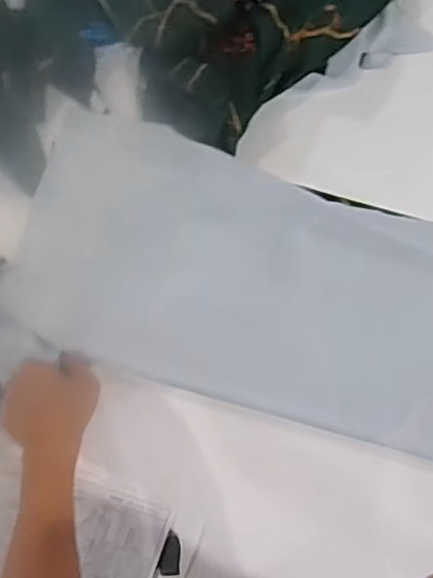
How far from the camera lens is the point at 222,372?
2.195 feet

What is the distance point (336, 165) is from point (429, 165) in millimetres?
118

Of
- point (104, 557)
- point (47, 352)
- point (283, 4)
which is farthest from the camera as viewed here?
point (283, 4)

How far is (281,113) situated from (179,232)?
0.20 m

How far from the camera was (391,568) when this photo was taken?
0.58m

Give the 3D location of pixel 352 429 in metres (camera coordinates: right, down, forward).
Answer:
(0.157, 0.161, 0.651)

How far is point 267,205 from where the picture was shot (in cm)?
70.0

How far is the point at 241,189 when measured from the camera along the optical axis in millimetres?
703

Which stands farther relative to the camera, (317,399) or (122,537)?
(317,399)

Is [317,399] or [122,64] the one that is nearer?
[317,399]

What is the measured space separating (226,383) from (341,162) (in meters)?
0.31

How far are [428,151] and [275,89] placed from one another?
20.6 cm

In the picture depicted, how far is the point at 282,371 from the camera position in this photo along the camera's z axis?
2.196ft

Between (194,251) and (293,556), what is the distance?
1.169 feet

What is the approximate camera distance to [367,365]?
0.67m

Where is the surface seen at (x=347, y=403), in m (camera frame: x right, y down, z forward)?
(0.152, 0.132, 0.658)

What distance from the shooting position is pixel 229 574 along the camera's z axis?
576mm

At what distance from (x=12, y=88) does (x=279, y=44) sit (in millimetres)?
316

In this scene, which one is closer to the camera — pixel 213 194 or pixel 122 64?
pixel 213 194

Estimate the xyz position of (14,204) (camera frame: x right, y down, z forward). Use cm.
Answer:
(-22.9, -9.0, 72.7)

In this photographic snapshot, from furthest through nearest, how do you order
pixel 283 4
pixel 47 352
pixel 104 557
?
pixel 283 4 → pixel 47 352 → pixel 104 557

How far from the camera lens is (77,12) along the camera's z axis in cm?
78.1

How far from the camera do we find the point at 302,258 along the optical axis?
69.0 cm
